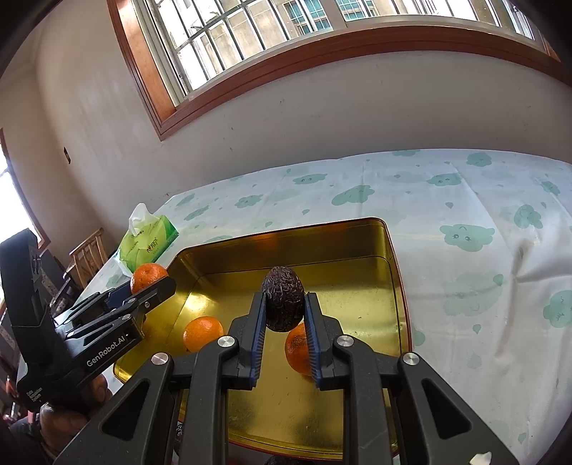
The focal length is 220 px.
Which is at less depth: point (x=168, y=333) or point (x=390, y=86)?

point (x=168, y=333)

Is point (x=240, y=150) less than 1600 millimeters out from the lens? Write 1 for yes and 0 for no.

1

Camera-wise, point (x=369, y=277) or point (x=375, y=336), which is closer?

point (x=375, y=336)

how far away is point (x=348, y=166) from the camera in this shot
(in millimeters) Leave out the unit.

393

How far into the scene is point (x=419, y=300), counting from the camera? (in millimeters) Leave out the unit.

155

need distance point (x=375, y=336) to point (x=369, y=277)
(in millimeters) Leave out the unit.

60

